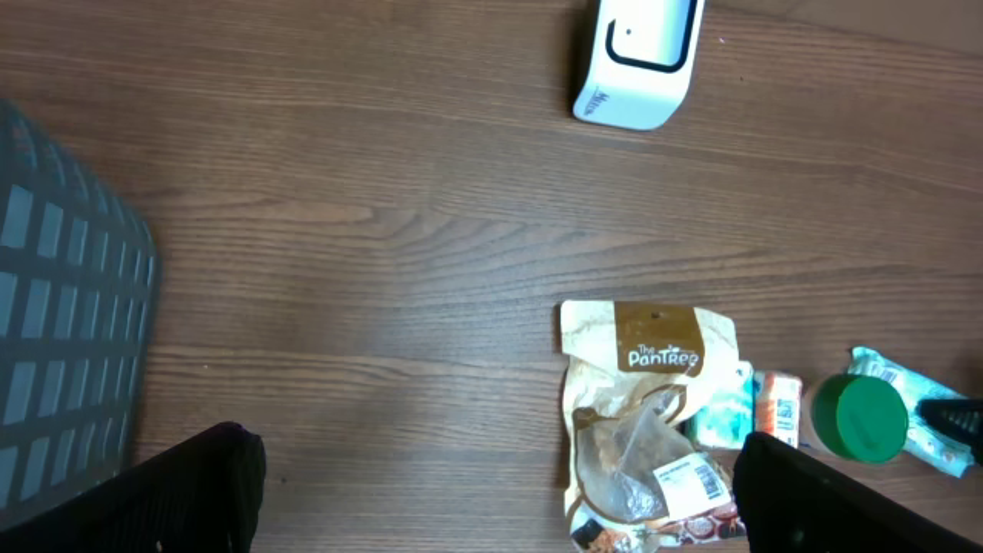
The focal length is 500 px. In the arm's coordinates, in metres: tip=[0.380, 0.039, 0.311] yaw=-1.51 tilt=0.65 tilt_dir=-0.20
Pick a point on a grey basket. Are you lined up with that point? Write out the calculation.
Grey basket: pixel (80, 263)
Where the gripper would land if lowered vertically: (414, 384)
Offset right in the picture: about -0.179 m
Offset up in the picture: about 0.065 m
Picture right, in the arm's axes = (cos(yaw), sin(yaw)) = (cos(-1.51), sin(-1.51)) = (0.061, -0.998)
Picture up, in the arm's axes = (-sin(yaw), cos(yaw)) = (0.998, 0.061)
Move = offset right * picture right + offset up * picture up = -0.179 * (0.061, -0.998) + 0.065 * (0.998, 0.061) = (0.054, 0.183) m
New position = tip + move = (0.380, 0.039) + (0.054, 0.183) = (0.434, 0.222) m
Length of the move = sqrt(0.054^2 + 0.183^2) = 0.191 m
Lined up (within 0.02 m)? 0.191 >= 0.02, so no
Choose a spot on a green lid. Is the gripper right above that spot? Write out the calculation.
Green lid: pixel (857, 406)
Where the gripper would land if lowered vertically: (414, 384)
Offset right in the picture: about 0.333 m
Offset up in the picture: about -0.011 m
Picture right, in the arm's axes = (cos(yaw), sin(yaw)) = (cos(-1.51), sin(-1.51)) = (0.061, -0.998)
Picture up, in the arm's axes = (-sin(yaw), cos(yaw)) = (0.998, 0.061)
Move = offset right * picture right + offset up * picture up = 0.333 * (0.061, -0.998) + (-0.011) * (0.998, 0.061) = (0.009, -0.333) m
New position = tip + move = (0.380, 0.039) + (0.009, -0.333) = (0.389, -0.294) m
Length of the move = sqrt(0.009^2 + (-0.333)^2) = 0.333 m
Lined up (within 0.02 m)? 0.333 >= 0.02, so no
